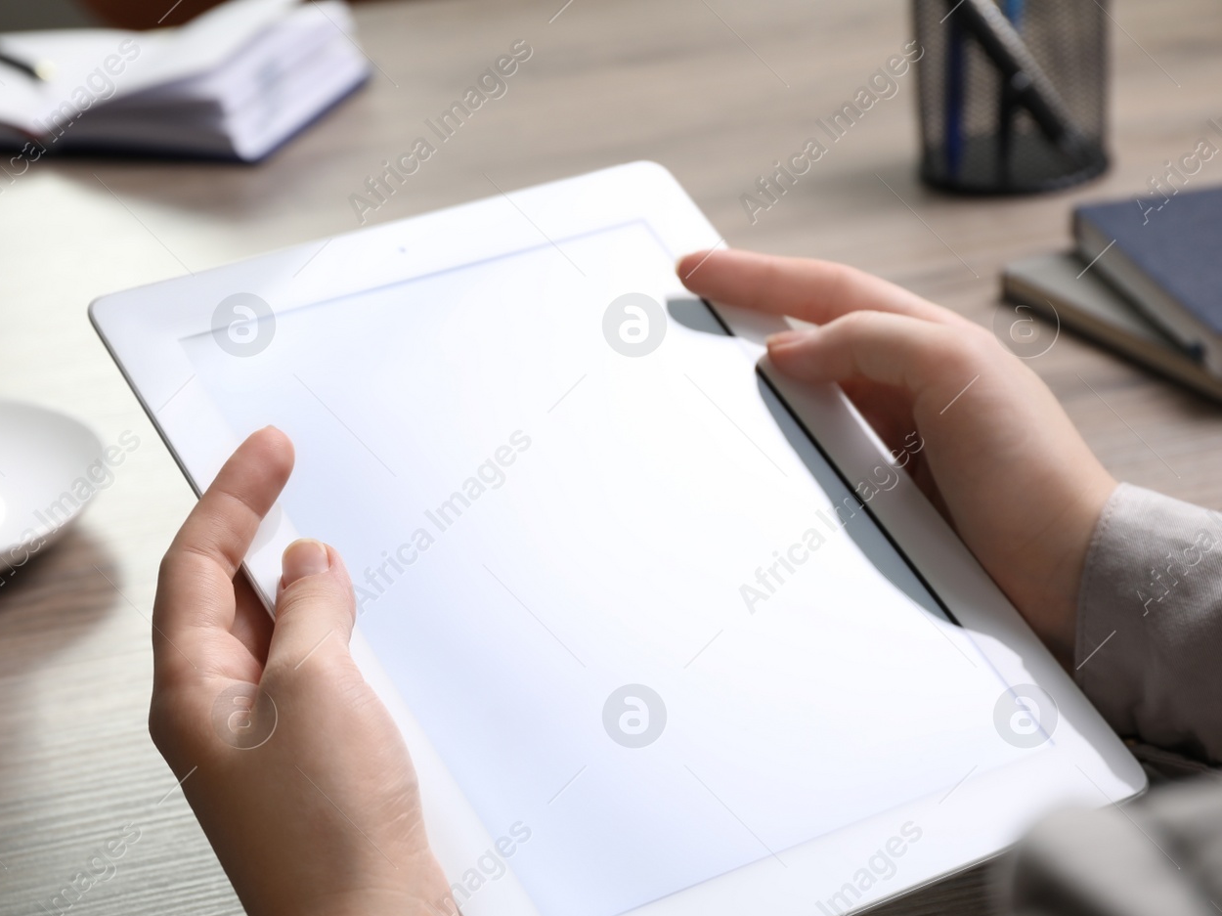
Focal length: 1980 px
What is the distance between the camera and the tablet at column 624, row 586? I need it in m. Round it.
The camera is 0.48 m from the tablet at column 624, row 586.
The spot at column 355, row 675 is how far from the camera? I need it in m. Round it.
That's 0.45 m.
More than 0.2 m between the camera and the spot at column 229, row 400?
Yes.
Could you estimate how far the spot at column 972, row 712 is from the camera? I need it in m. Round it.
Estimated at 0.47 m.
If I'm looking through this camera, how far away is the spot at column 800, row 500? I need it in m. Round it.
It's 0.51 m away.
